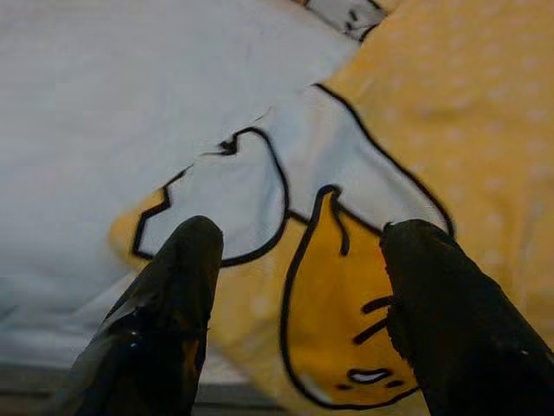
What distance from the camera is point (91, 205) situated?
251mm

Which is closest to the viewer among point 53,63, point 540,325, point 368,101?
point 540,325

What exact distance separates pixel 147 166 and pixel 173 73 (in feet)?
0.392

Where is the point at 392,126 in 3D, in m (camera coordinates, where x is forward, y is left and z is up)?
(0.254, -0.085, 0.057)

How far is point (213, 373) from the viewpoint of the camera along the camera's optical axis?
27.1 cm

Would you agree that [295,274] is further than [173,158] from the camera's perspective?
No

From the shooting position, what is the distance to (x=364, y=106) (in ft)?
0.862

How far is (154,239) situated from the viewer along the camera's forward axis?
22.7 centimetres

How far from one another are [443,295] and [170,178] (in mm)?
219

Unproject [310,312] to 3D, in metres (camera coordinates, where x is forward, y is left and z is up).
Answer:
(0.227, -0.022, -0.069)

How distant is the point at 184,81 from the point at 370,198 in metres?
0.208

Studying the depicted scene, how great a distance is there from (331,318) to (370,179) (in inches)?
3.76

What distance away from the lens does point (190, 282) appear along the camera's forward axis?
0.075 meters

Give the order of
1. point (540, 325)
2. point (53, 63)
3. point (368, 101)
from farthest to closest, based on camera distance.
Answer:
point (53, 63), point (368, 101), point (540, 325)

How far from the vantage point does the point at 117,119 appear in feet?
0.976

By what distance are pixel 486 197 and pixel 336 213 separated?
9.8 cm

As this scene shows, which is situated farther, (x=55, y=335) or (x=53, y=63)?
(x=53, y=63)

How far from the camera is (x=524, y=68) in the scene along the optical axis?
0.835 feet

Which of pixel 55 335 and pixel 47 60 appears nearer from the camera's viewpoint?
pixel 55 335

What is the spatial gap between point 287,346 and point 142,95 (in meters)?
0.246

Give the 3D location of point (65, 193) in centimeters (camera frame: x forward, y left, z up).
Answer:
(25.7, 15.5, 0.9)

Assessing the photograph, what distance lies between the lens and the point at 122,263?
0.803ft

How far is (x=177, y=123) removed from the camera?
0.293 m
